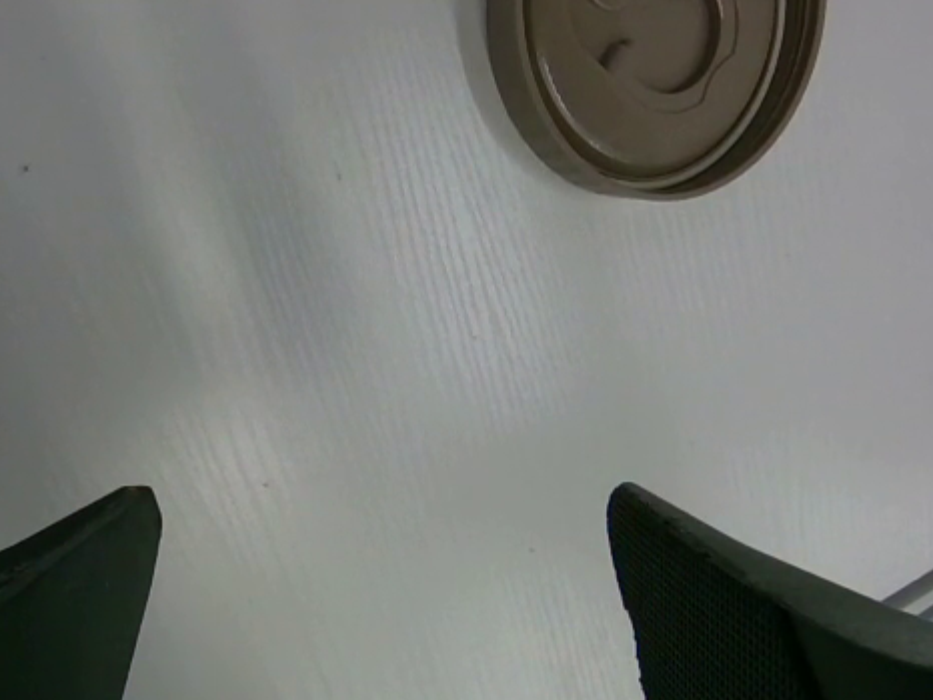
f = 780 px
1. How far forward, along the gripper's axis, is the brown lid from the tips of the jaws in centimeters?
17.0
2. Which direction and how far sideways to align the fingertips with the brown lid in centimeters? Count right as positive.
8.9
